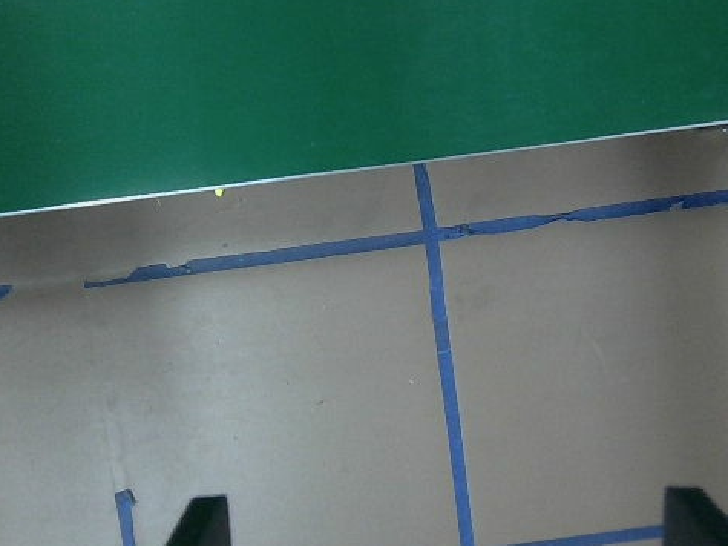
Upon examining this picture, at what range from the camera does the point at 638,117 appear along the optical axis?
42.6cm

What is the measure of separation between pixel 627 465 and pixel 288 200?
318mm

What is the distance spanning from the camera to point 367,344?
1.704 feet

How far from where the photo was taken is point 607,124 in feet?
1.401

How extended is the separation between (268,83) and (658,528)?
1.398 feet

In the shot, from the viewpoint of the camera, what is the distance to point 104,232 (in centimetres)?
51.4

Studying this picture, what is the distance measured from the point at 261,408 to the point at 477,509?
0.177 meters

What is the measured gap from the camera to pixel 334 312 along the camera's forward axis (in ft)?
1.696

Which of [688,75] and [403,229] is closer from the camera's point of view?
[688,75]

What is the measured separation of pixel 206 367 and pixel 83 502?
13.6cm

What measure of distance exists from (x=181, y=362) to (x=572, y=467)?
29.8cm

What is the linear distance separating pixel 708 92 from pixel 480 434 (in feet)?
0.921

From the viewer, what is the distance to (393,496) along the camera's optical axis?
531mm

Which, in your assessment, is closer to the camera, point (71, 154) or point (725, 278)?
point (71, 154)

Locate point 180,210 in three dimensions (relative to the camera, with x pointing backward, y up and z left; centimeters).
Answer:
(-51.2, 4.5, 13.2)

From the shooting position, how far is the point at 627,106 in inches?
16.78

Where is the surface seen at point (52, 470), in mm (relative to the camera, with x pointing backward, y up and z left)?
(-533, -144, 228)

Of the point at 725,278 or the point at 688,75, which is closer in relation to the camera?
the point at 688,75

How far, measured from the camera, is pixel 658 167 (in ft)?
1.652

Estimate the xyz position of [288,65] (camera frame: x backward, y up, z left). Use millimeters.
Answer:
(-428, 126, 46)

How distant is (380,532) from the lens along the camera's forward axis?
53.3cm
